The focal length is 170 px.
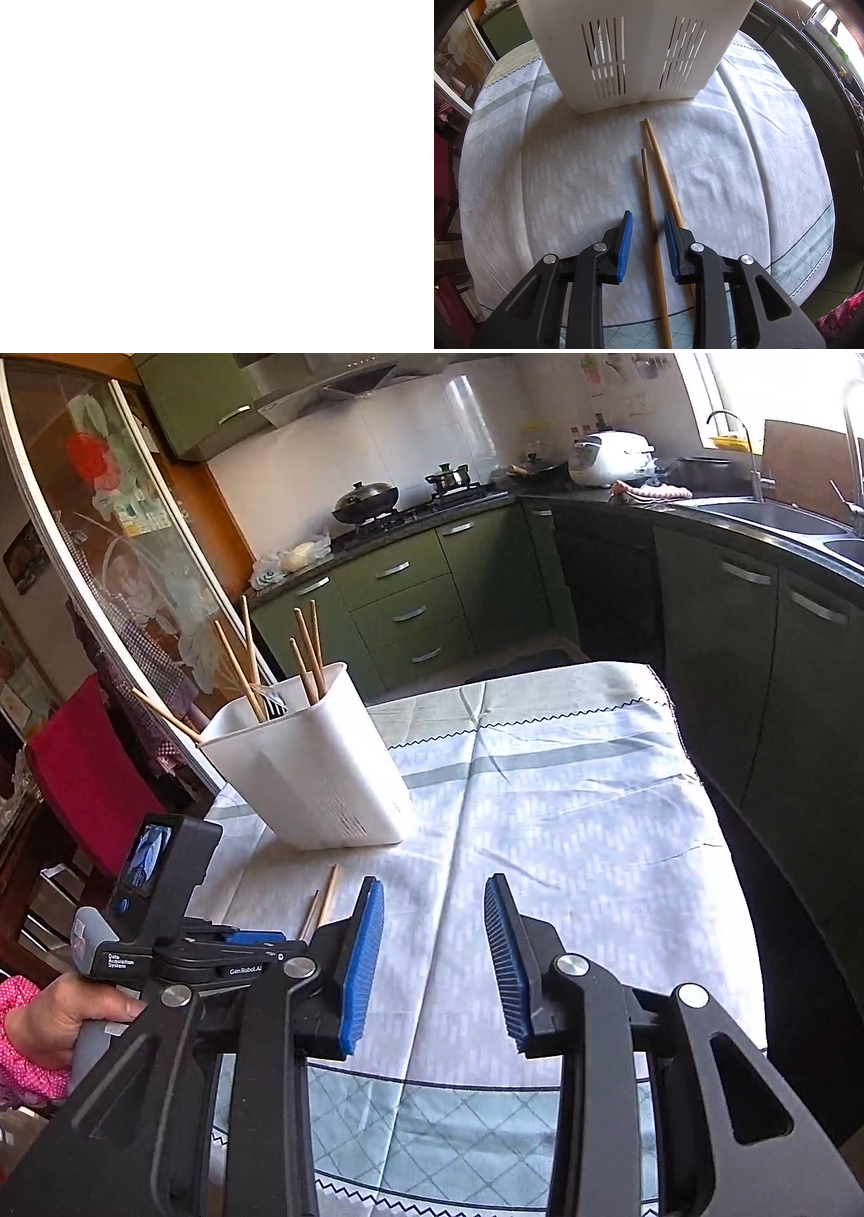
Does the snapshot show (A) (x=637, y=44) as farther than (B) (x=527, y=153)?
No

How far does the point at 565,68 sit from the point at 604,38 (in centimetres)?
3.5

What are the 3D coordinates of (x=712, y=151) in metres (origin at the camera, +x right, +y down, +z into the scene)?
(0.061, -0.023, 0.147)

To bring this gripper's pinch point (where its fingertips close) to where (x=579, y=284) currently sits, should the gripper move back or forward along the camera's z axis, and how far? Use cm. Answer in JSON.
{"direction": "back", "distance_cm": 7.9}

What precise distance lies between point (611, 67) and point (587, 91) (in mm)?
30

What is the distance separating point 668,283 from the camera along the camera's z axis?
0.119 metres

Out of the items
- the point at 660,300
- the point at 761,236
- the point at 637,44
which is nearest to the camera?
the point at 637,44

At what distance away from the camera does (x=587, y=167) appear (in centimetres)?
13.5

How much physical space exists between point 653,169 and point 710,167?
0.053 meters

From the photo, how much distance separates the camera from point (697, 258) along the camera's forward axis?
0.071 meters

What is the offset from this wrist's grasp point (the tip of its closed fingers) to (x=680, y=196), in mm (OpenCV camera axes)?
(28, -18, 5)

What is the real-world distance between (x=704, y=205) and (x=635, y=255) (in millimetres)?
72

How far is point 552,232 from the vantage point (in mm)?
120

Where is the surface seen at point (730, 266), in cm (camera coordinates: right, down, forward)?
(4.3, 4.6, 6.8)

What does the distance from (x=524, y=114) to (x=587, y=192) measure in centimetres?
12.7

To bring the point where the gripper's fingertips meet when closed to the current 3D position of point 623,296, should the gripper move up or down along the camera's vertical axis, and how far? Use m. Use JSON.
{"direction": "down", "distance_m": 0.068}

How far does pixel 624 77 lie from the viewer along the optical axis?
110 mm

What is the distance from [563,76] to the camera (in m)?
0.090

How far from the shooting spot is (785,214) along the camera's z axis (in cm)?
14.1

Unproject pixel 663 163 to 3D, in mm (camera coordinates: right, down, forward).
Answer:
(14, -11, 138)

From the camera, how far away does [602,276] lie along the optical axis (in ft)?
0.211

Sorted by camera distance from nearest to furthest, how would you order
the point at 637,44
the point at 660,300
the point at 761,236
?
1. the point at 637,44
2. the point at 660,300
3. the point at 761,236

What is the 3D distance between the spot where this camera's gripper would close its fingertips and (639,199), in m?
0.017

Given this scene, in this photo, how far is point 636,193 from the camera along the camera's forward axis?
0.437 feet

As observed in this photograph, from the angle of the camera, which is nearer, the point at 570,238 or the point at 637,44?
the point at 637,44

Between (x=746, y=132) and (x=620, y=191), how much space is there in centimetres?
14.8

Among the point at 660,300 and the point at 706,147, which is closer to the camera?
the point at 660,300
